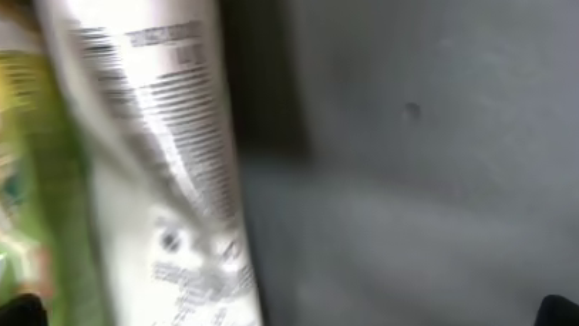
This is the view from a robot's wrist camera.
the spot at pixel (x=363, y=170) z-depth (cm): 17
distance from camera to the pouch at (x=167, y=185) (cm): 14
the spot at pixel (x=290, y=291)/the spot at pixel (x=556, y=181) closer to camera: spot at pixel (x=556, y=181)
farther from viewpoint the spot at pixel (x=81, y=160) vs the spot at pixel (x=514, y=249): spot at pixel (x=514, y=249)
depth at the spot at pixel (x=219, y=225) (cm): 14
